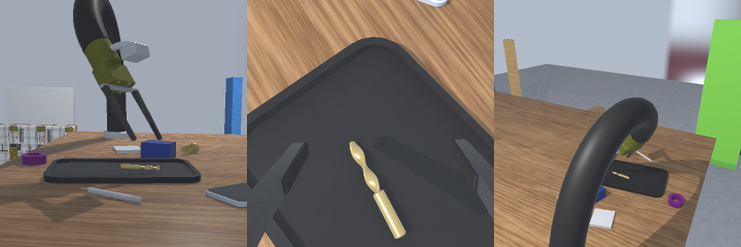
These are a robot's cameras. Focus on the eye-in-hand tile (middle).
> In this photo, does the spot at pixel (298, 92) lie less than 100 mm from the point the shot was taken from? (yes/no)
No.
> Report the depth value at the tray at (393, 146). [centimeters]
Approximately 22 cm.
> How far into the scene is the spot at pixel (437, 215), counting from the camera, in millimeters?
Approximately 209 mm.
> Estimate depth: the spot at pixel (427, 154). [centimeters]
Approximately 22 cm.
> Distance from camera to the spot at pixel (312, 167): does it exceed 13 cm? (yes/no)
Yes.
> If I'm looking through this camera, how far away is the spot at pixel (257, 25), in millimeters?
Approximately 257 mm.
